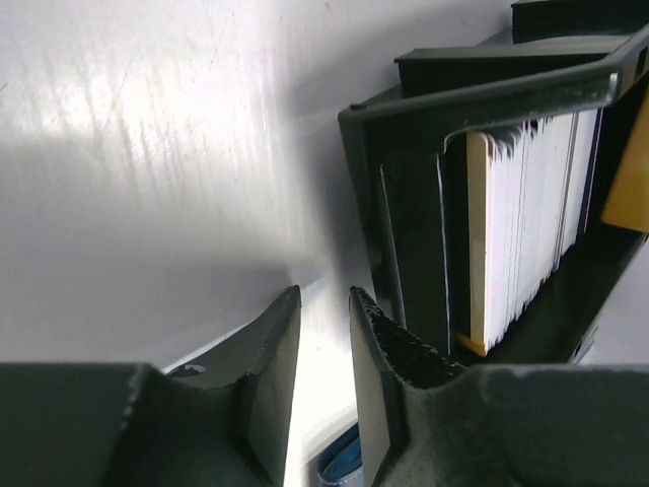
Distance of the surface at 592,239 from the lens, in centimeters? around 19 centimeters
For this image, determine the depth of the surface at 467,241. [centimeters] around 13 centimeters
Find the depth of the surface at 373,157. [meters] around 0.12 meters
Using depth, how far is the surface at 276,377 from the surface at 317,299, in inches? around 3 inches
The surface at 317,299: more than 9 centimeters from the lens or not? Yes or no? yes
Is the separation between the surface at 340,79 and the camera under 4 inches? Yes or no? no
